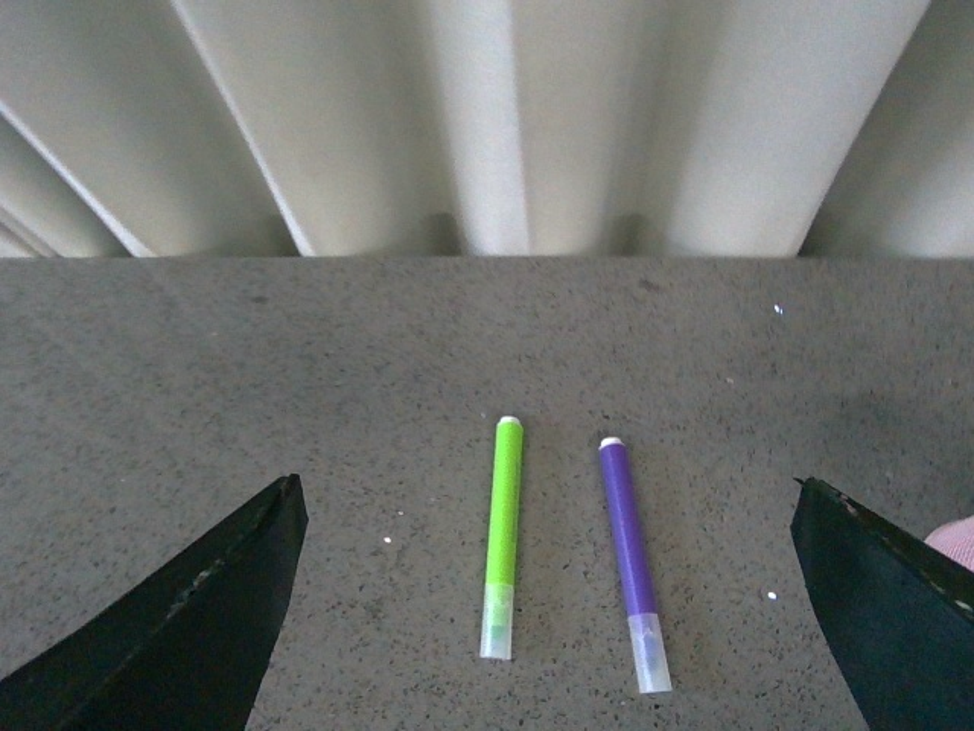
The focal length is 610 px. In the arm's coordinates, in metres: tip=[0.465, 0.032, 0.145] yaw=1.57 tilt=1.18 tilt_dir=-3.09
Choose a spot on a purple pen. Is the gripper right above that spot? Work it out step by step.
Purple pen: pixel (632, 562)
Spot straight below the gripper: (549, 717)
Offset right in the image ≈ 0.046 m
Offset up in the image ≈ 0.069 m
Image right, in the arm's axes = (cos(yaw), sin(yaw)) = (cos(1.57), sin(1.57)) = (0.001, 1.000)
Image up, in the arm's axes = (-sin(yaw), cos(yaw)) = (-1.000, 0.001)
Move = offset right × image right + offset up × image up = 0.046 × (0.001, 1.000) + 0.069 × (-1.000, 0.001) = (-0.069, 0.046) m
Goal = tip + move = (0.465, 0.032) + (-0.069, 0.046) = (0.396, 0.078) m
Length of the move = √((-0.069)² + 0.046²) = 0.083 m
Lined up (within 0.02 m)? 0.083 ≥ 0.02, so no
